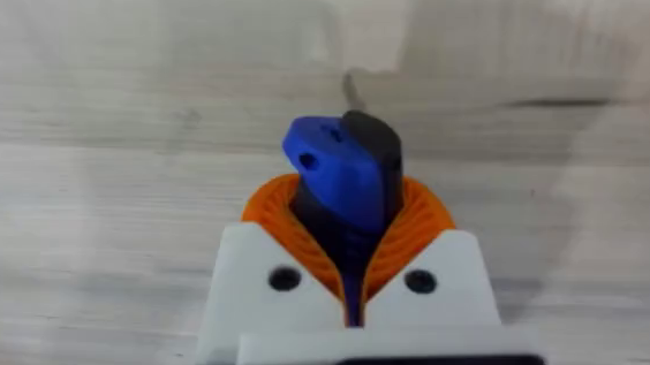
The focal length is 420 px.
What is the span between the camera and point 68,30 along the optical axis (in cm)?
22.1

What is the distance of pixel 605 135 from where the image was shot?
21.4 cm

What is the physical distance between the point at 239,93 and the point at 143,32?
0.056 meters

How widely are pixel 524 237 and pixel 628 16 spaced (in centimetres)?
12.7

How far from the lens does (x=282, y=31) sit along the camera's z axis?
8.21 inches

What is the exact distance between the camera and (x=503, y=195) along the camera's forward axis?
23.7cm

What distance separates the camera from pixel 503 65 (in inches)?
8.02

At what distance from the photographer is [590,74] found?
20.1cm

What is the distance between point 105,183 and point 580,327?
0.316 metres

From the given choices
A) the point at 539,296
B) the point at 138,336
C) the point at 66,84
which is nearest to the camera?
the point at 66,84

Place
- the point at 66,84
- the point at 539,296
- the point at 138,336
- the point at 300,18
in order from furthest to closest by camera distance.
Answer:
the point at 138,336, the point at 539,296, the point at 66,84, the point at 300,18

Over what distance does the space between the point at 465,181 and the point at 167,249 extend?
0.192 metres

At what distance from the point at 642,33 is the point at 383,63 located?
0.121 metres

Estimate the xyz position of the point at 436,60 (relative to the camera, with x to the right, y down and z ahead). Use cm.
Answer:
(5.5, -6.1, 20.6)

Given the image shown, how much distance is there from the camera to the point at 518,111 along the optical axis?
0.213 metres

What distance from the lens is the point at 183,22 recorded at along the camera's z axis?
0.212 m

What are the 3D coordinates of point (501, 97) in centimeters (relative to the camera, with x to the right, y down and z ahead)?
(9.0, -4.4, 21.1)

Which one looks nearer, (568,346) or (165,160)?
(165,160)

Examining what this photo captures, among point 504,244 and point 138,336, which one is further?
point 138,336

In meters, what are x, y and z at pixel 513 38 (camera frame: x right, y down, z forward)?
(0.090, -0.069, 0.197)

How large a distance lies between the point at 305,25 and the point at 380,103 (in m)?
0.054

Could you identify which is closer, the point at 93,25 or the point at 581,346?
the point at 93,25

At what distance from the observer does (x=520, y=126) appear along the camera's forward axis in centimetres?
21.7
